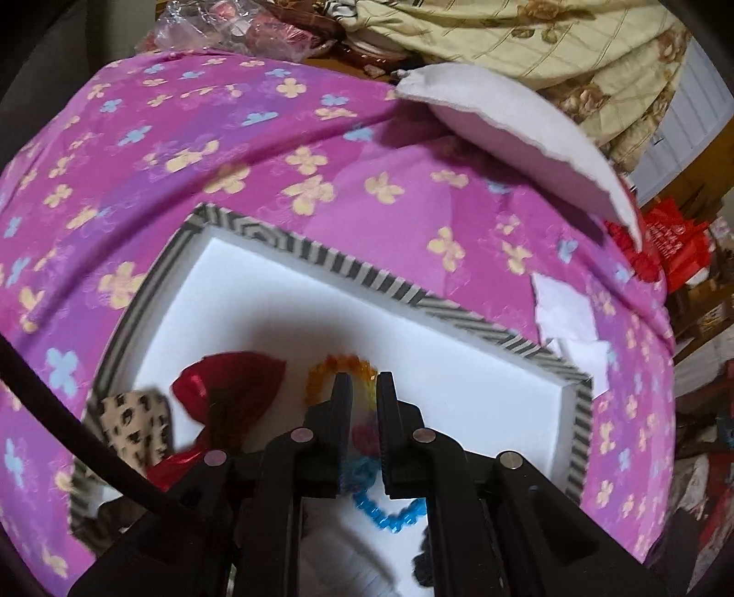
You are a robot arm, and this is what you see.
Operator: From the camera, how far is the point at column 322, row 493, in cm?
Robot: 6.5 centimetres
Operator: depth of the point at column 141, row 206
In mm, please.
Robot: 146 millimetres
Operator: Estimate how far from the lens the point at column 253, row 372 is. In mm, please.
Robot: 140 millimetres
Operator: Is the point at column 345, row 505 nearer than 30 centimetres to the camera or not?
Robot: Yes
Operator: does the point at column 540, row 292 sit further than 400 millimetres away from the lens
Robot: No
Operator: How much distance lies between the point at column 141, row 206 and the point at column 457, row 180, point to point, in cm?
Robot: 30.3 centimetres
